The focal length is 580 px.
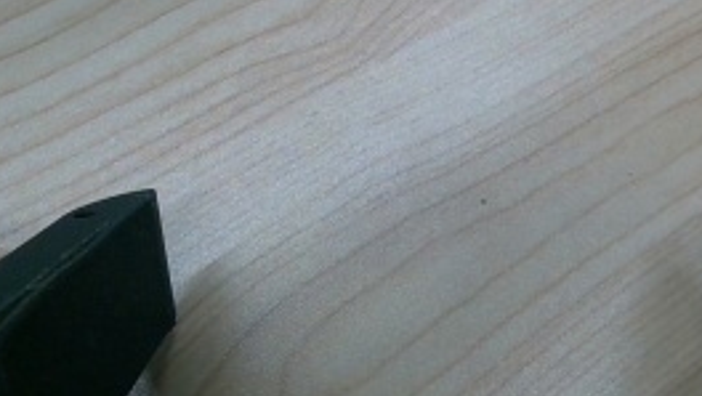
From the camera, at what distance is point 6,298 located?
0.07m

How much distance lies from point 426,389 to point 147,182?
8.2 cm

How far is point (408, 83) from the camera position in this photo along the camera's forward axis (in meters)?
0.15

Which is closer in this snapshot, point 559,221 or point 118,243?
point 118,243

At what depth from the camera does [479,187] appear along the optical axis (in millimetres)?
139

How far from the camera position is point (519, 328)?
12.6 centimetres

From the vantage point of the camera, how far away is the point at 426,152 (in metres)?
0.14

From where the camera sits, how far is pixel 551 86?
14.8cm

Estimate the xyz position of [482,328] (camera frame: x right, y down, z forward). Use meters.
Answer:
(0.030, 0.029, 0.127)

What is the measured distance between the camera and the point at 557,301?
0.13 metres

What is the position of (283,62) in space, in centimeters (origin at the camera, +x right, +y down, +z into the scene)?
(-1.7, -3.5, 15.4)

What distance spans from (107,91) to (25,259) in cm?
9.0

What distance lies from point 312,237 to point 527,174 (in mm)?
55

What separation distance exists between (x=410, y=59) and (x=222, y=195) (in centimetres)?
6.0

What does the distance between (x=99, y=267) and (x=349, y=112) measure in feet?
0.27

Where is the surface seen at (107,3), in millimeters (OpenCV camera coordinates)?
(-65, -53, 163)

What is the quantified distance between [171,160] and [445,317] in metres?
0.08

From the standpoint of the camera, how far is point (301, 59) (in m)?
0.15

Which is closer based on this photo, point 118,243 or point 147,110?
point 118,243

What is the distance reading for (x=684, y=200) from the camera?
135mm
